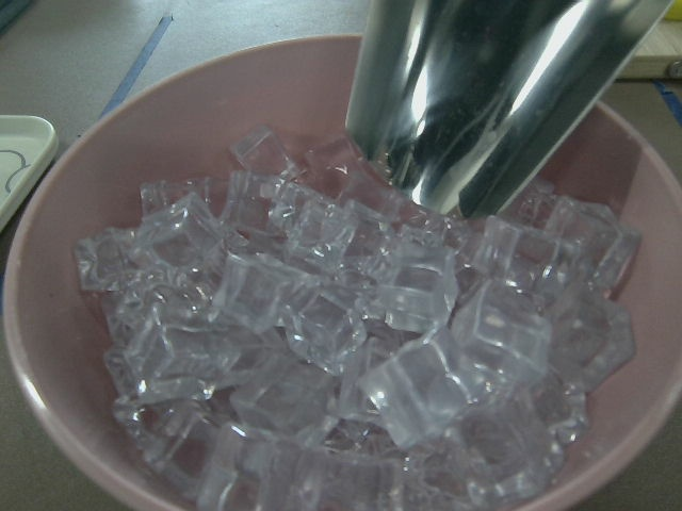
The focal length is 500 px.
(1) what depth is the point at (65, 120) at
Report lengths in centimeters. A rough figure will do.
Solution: 36cm.
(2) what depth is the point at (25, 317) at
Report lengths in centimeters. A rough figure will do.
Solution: 13cm.
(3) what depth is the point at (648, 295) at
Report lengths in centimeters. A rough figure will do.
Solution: 16cm.
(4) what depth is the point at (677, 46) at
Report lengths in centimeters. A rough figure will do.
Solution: 36cm.
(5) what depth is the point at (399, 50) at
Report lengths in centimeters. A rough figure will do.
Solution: 18cm.
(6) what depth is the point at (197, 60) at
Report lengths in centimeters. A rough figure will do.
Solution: 41cm.
